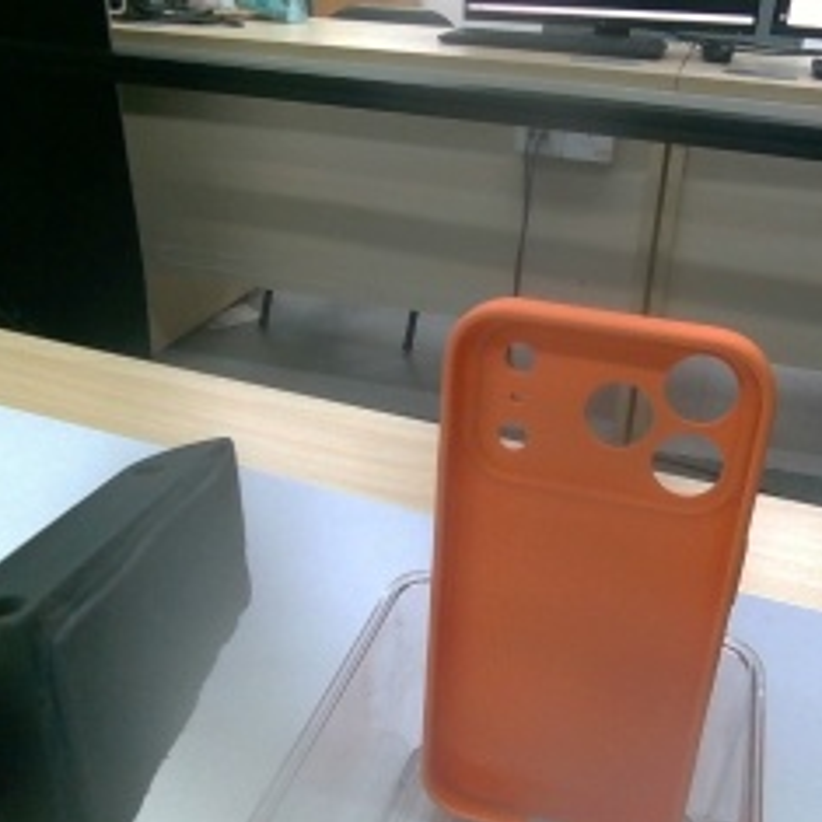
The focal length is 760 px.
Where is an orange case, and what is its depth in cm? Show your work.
Position in the image: (585, 561)
Edge pixels: (434, 553), (732, 596)
Span in pixels = √((732 - 434)² + (596 - 553)²) = 301 px
Physical span ≈ 7.6 cm
Distance from the camera = focal length × physical span / span in pixels = 760 × 7.6 / 301 = 19.2 cm
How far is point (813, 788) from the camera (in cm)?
24.1
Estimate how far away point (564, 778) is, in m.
0.215
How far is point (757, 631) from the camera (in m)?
0.297
